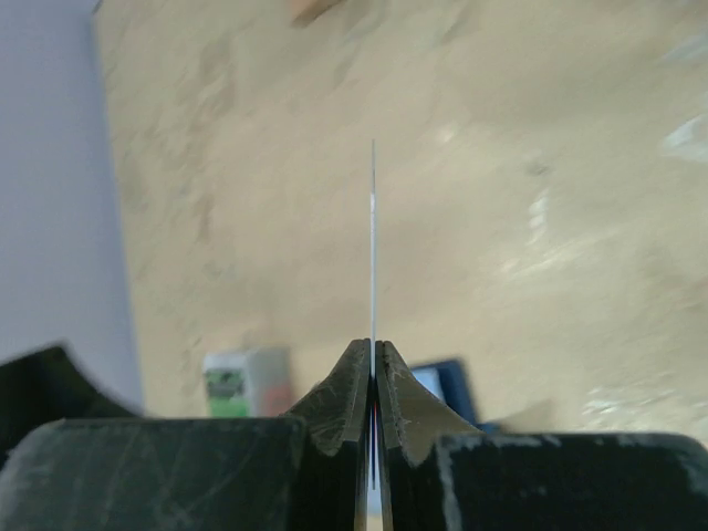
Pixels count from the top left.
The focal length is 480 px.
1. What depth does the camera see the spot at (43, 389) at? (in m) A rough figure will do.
0.30 m.
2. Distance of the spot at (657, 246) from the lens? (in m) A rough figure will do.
0.21 m.
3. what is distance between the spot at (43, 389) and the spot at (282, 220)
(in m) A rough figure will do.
0.21 m.
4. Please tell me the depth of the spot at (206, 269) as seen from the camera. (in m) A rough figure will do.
0.54 m.
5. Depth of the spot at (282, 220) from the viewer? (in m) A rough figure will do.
0.43 m.
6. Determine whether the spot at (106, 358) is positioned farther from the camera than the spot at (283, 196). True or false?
True.
